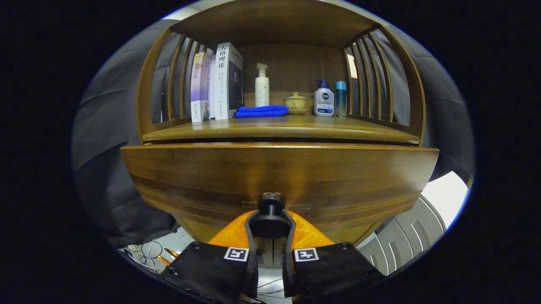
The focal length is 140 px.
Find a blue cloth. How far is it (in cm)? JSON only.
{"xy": [262, 111], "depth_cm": 33.3}
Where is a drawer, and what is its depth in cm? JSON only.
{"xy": [279, 177], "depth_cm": 14.1}
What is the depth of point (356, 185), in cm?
14.2
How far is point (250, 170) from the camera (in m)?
0.140
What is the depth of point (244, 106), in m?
0.469
